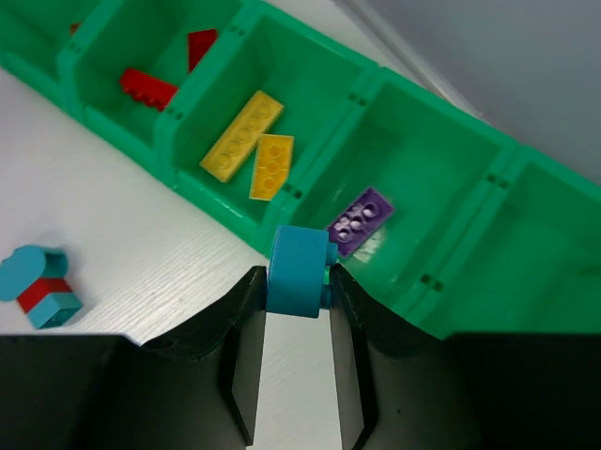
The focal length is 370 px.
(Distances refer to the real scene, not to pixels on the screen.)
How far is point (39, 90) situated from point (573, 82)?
49.5cm

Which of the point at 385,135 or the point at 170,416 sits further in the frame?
the point at 385,135

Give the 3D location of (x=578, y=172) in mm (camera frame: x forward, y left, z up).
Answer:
(345, -266, 49)

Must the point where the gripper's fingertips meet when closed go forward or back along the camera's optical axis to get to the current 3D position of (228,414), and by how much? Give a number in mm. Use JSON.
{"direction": "back", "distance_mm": 79}

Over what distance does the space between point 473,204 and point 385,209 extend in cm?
7.9

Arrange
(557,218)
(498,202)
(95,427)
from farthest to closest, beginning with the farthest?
(557,218)
(498,202)
(95,427)

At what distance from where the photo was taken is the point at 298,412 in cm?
32.7

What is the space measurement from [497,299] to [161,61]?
0.41m

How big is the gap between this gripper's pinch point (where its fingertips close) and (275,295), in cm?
2.1

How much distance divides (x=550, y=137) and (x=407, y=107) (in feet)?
0.52

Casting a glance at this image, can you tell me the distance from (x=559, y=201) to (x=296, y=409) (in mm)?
276

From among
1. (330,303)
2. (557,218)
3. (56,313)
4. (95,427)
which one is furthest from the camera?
(56,313)

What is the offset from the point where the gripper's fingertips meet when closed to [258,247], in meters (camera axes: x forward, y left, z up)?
(0.169, 0.033, 0.001)

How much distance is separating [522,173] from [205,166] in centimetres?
26.9

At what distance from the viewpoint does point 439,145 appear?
0.32 meters

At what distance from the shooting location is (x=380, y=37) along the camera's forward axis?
38.6 cm

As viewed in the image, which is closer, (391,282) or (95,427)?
(95,427)

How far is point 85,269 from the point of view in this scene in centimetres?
37.3

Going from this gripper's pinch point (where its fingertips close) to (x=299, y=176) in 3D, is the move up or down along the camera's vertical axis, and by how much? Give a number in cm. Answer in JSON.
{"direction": "up", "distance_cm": 5.6}

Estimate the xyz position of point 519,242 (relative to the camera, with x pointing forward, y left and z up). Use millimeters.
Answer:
(328, -199, -17)

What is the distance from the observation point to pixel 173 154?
31.4 cm

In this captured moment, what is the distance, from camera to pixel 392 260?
13.24 inches

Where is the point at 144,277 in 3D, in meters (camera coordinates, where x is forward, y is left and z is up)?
(0.365, 0.151, -0.054)

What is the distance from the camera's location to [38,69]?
368 millimetres

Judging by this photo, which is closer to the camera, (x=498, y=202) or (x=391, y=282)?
(x=498, y=202)

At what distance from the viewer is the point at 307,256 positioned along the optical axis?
13.4cm

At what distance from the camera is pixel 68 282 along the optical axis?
1.225 ft
